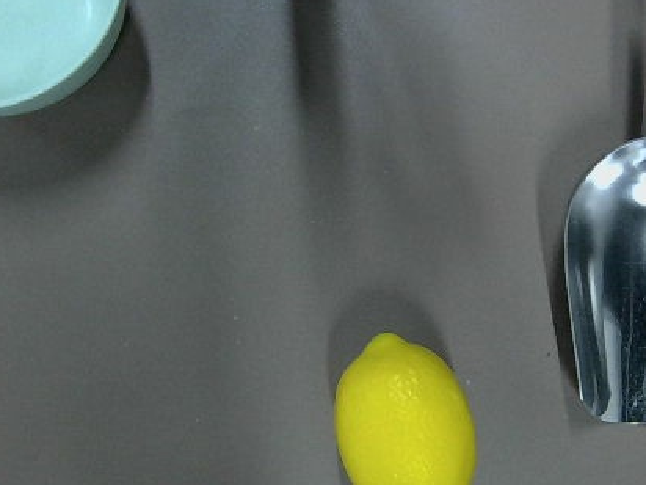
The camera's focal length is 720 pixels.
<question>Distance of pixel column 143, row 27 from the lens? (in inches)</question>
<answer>~15.8 in.</answer>
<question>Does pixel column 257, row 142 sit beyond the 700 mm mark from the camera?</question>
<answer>No.</answer>
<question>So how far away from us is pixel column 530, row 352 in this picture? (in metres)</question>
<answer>~0.375 m.</answer>
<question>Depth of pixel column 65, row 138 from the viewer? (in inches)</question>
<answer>~15.5 in.</answer>
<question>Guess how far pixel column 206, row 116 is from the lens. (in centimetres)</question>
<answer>~39.5 cm.</answer>
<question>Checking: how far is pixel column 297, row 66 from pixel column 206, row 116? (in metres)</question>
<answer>~0.056 m.</answer>
